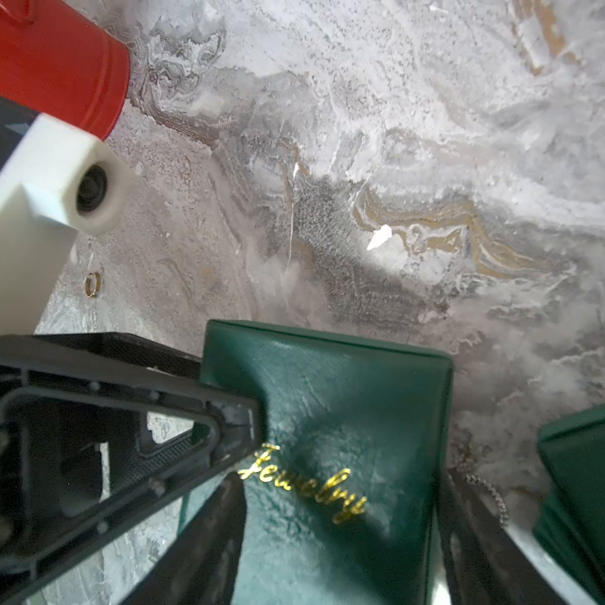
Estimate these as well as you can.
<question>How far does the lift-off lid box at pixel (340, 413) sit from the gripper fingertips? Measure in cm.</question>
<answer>~2.0 cm.</answer>
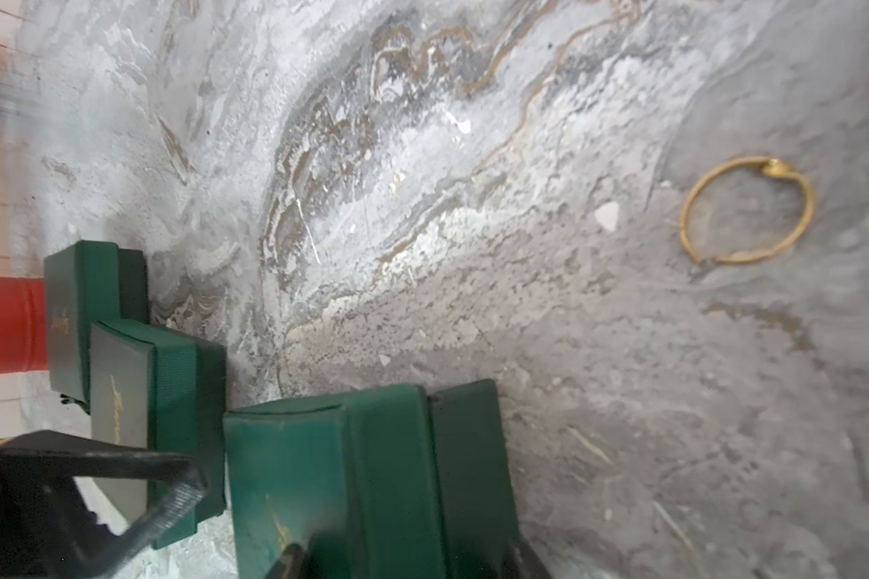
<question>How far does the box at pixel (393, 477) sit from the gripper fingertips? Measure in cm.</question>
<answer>~2.2 cm.</answer>
